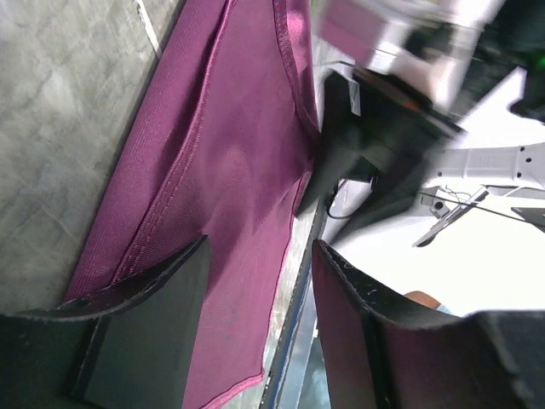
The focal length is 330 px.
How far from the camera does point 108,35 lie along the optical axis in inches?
3.29

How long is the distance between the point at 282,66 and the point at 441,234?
1.143 metres

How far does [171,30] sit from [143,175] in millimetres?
48

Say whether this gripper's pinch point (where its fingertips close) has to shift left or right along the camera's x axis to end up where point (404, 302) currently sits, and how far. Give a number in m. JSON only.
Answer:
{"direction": "right", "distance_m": 0.038}

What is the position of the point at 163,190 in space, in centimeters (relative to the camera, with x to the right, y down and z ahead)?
(-3.7, -0.6, 11.3)

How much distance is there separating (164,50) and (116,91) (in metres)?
0.025

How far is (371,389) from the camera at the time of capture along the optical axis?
65 millimetres

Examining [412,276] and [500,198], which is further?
[412,276]

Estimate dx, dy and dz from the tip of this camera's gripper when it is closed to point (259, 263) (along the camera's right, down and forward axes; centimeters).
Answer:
(-0.3, 2.4, 9.6)

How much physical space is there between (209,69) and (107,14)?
4.4cm

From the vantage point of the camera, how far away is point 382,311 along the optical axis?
0.238 feet

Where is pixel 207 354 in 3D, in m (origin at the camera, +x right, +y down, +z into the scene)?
(-0.036, 0.082, 0.185)

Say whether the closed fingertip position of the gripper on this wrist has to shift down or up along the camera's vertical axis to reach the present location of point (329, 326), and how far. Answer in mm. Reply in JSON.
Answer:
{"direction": "down", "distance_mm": 20}

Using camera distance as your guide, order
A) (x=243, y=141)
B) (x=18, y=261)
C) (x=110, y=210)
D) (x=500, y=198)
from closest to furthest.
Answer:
1. (x=18, y=261)
2. (x=110, y=210)
3. (x=243, y=141)
4. (x=500, y=198)

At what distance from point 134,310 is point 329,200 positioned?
0.541 metres

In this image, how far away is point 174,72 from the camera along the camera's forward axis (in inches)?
4.20

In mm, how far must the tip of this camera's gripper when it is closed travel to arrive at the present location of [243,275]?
76

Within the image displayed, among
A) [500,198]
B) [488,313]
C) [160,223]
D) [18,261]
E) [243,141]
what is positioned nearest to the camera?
[488,313]

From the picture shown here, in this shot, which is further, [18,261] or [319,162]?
[319,162]

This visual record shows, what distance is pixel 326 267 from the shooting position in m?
0.112

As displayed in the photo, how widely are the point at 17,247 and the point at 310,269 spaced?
483 mm

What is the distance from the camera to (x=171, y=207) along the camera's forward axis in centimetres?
12.0

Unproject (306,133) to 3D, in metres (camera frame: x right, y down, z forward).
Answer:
(0.028, -0.059, 0.270)

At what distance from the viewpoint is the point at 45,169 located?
0.074 m

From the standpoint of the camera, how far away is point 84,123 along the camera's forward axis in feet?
0.268

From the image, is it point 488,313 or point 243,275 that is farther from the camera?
point 243,275

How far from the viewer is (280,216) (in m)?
0.273
